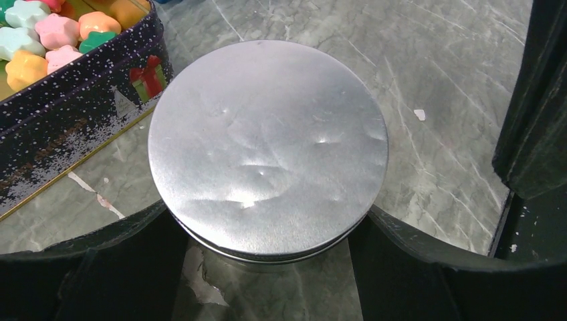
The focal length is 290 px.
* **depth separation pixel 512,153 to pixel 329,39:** 4.8 inches
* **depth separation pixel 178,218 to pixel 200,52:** 4.6 inches
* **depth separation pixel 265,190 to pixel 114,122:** 2.7 inches
